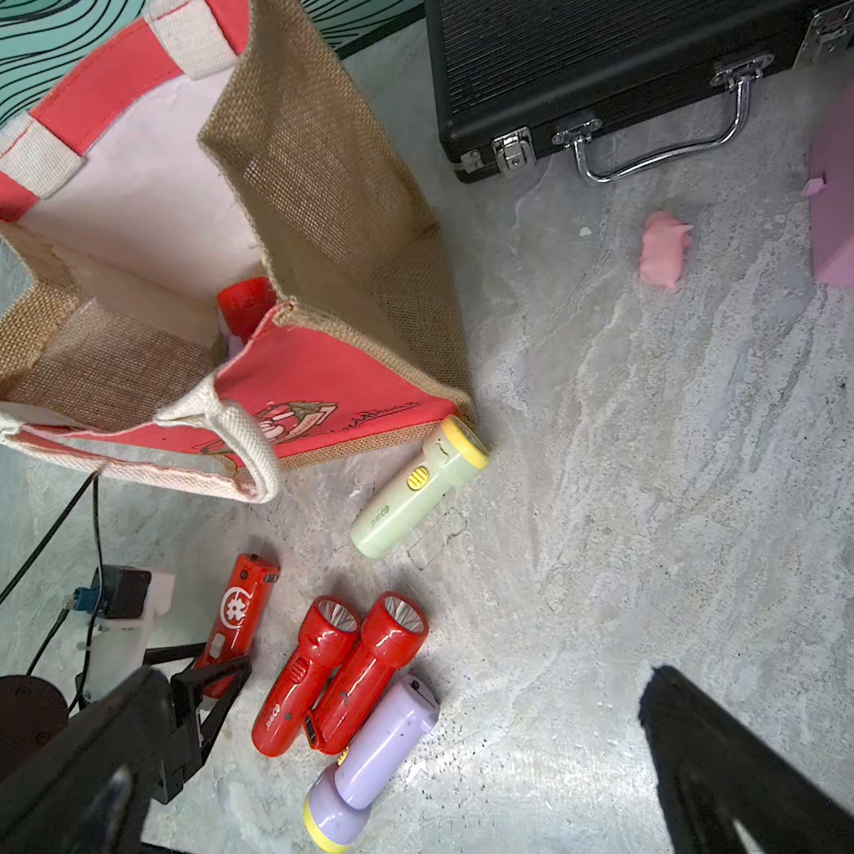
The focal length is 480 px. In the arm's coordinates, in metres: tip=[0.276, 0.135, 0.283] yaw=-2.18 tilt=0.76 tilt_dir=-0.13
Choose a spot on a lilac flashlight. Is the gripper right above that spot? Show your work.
Lilac flashlight: at (355, 778)
Spot straight below the gripper: (549, 573)
Gap right in the picture ≈ -0.138 m
Gap up in the picture ≈ -0.136 m
Picture right, in the arm's axes = (cos(yaw), sin(yaw)) = (cos(-2.18), sin(-2.18)) = (-0.572, -0.820)
Picture up, in the arm's axes = (-sin(yaw), cos(yaw)) = (0.820, -0.572)
Move = gap right · picture right + gap up · picture up = -0.138 · (-0.572, -0.820) + (-0.136) · (0.820, -0.572) = (-0.033, 0.191) m
Target = tip + move = (0.276, 0.135) + (-0.033, 0.191) = (0.243, 0.326) m
Length of the move = √((-0.033)² + 0.191²) = 0.194 m
Lined up (within 0.02 m)? 0.194 ≥ 0.02, so no
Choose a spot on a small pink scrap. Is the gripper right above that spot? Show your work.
Small pink scrap: at (668, 241)
Spot straight below the gripper: (549, 573)
Gap right in the picture ≈ 0.092 m
Gap up in the picture ≈ 0.208 m
Picture right, in the arm's axes = (cos(yaw), sin(yaw)) = (cos(-2.18), sin(-2.18)) = (-0.572, -0.820)
Picture up, in the arm's axes = (-sin(yaw), cos(yaw)) = (0.820, -0.572)
Move = gap right · picture right + gap up · picture up = 0.092 · (-0.572, -0.820) + 0.208 · (0.820, -0.572) = (0.118, -0.194) m
Target = tip + move = (0.276, 0.135) + (0.118, -0.194) = (0.394, -0.059) m
Length of the move = √(0.118² + (-0.194)²) = 0.227 m
Lined up (within 0.02 m)? 0.227 ≥ 0.02, so no
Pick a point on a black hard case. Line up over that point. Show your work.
Black hard case: at (540, 66)
Spot straight below the gripper: (549, 573)
Gap right in the picture ≈ 0.018 m
Gap up in the picture ≈ 0.332 m
Picture right, in the arm's axes = (cos(yaw), sin(yaw)) = (cos(-2.18), sin(-2.18)) = (-0.572, -0.820)
Picture up, in the arm's axes = (-sin(yaw), cos(yaw)) = (0.820, -0.572)
Move = gap right · picture right + gap up · picture up = 0.018 · (-0.572, -0.820) + 0.332 · (0.820, -0.572) = (0.262, -0.205) m
Target = tip + move = (0.276, 0.135) + (0.262, -0.205) = (0.538, -0.070) m
Length of the move = √(0.262² + (-0.205)²) = 0.333 m
Lined up before the move (within 0.02 m)? 0.333 ≥ 0.02, so no
